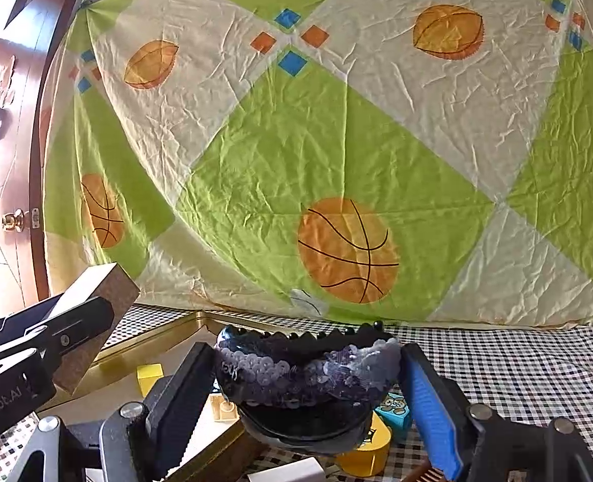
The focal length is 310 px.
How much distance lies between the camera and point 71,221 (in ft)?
2.026

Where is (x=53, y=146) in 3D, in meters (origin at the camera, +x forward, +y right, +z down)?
(0.579, -0.604, -0.247)

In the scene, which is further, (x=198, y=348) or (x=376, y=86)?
(x=376, y=86)

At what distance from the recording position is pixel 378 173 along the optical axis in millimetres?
440

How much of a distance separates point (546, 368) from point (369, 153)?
395mm

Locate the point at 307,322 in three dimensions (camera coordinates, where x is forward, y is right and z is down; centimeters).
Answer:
(51.5, 1.8, 13.7)

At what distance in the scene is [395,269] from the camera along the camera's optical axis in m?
0.446

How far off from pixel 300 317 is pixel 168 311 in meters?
0.263

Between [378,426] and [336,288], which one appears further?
[336,288]

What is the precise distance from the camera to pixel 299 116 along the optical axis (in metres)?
0.460

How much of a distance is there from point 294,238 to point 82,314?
1.222 feet

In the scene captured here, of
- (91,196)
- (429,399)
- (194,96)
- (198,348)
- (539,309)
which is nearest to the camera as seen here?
(429,399)

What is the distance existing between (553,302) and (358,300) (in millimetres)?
339

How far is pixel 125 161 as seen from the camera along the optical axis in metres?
0.563

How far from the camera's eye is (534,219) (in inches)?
15.07

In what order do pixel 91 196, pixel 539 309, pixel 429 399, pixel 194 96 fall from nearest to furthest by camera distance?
1. pixel 429 399
2. pixel 539 309
3. pixel 194 96
4. pixel 91 196

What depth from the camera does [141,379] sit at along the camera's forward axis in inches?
10.61

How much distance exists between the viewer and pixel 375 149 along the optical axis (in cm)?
43.8

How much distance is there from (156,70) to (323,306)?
555 mm

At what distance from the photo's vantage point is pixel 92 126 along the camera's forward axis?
56.1cm

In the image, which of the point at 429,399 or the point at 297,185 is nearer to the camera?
the point at 429,399

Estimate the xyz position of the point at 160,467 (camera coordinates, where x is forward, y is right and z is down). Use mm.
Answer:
(58, -35, 56)

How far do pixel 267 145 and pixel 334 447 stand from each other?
44.3 centimetres
